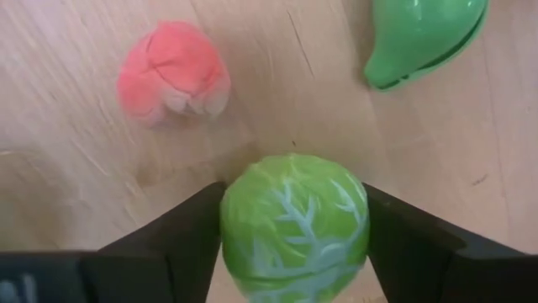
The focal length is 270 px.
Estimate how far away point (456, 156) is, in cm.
11.5
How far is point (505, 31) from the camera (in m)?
0.102
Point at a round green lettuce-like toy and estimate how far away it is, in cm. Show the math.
Position in the image: (296, 221)
Edges: (221, 228), (368, 228)
Span in pixels = 368 - 221 = 147 px
Actual span ~ 4.7 cm
Distance from the camera = focal length * actual span / span in pixels = 270 * 4.7 / 147 = 8.6 cm
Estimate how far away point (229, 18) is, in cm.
9.0
